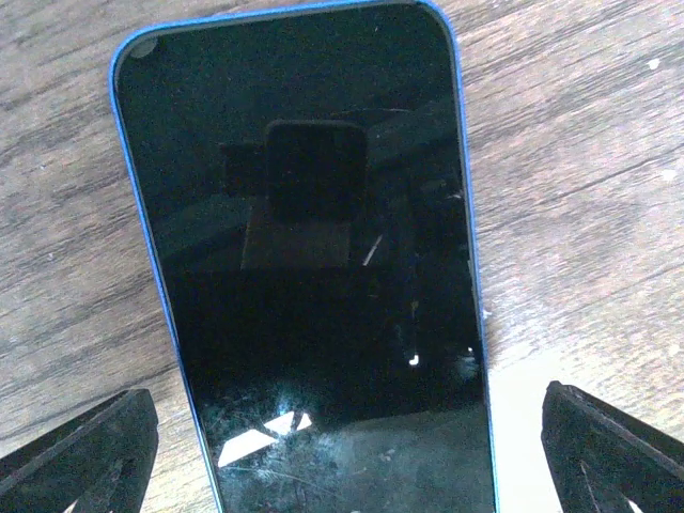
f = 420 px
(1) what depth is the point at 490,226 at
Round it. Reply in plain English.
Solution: The depth of the point at 490,226 is 10 centimetres.
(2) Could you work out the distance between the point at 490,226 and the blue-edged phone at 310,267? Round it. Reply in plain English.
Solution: The point at 490,226 and the blue-edged phone at 310,267 sit about 5 centimetres from each other.
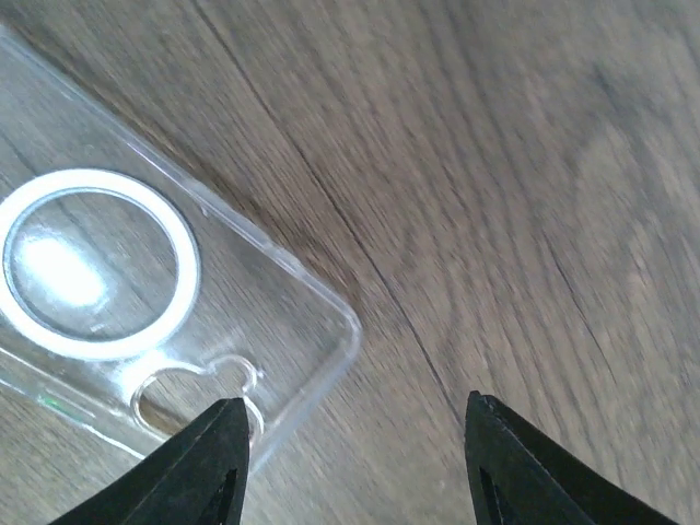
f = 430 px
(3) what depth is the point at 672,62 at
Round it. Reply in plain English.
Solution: The depth of the point at 672,62 is 15 centimetres.
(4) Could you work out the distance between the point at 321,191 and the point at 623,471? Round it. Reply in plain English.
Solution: The point at 321,191 and the point at 623,471 sit about 18 centimetres from each other.
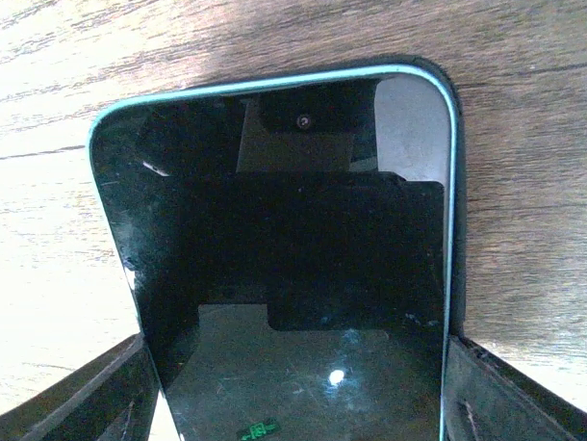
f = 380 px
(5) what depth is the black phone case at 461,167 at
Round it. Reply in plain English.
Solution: The depth of the black phone case at 461,167 is 8 centimetres.
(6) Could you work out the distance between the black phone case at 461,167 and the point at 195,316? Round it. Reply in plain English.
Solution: The black phone case at 461,167 and the point at 195,316 sit about 7 centimetres from each other.
